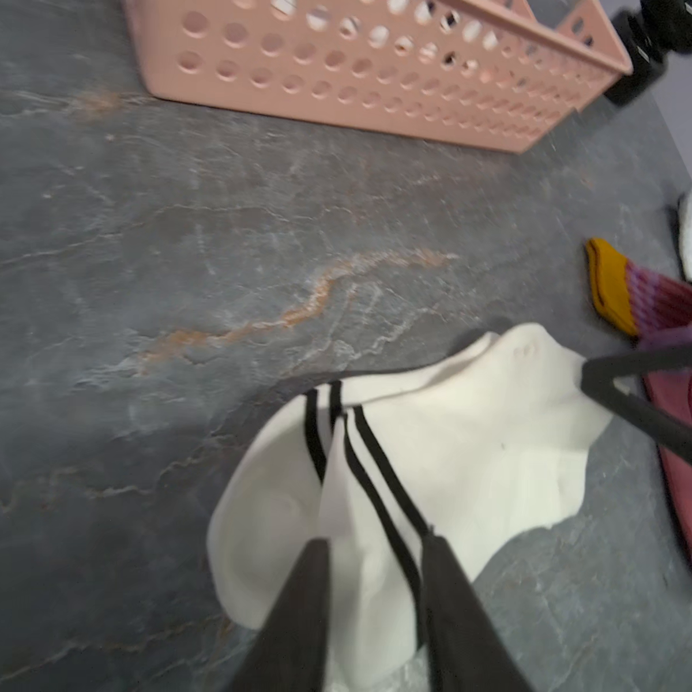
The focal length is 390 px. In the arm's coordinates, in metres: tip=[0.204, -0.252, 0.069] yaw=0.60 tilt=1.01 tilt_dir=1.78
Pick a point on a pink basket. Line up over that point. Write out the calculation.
Pink basket: at (452, 70)
Where the gripper would land: (287, 552)
Error right in the picture ≈ 0.048 m
Error up in the picture ≈ 0.208 m
Picture right, in the arm's axes = (cos(yaw), sin(yaw)) = (cos(0.60), sin(0.60)) = (0.825, 0.565)
Picture up, in the arm's axes = (-sin(yaw), cos(yaw)) = (-0.565, 0.825)
Move = error right × picture right + error up × picture up = 0.048 × (0.825, 0.565) + 0.208 × (-0.565, 0.825) = (-0.078, 0.199) m
Target = tip + move = (0.204, -0.252) + (-0.078, 0.199) = (0.126, -0.053) m
Length of the move = √((-0.078)² + 0.199²) = 0.214 m
Lined up before the move (within 0.02 m)? 0.214 ≥ 0.02, so no
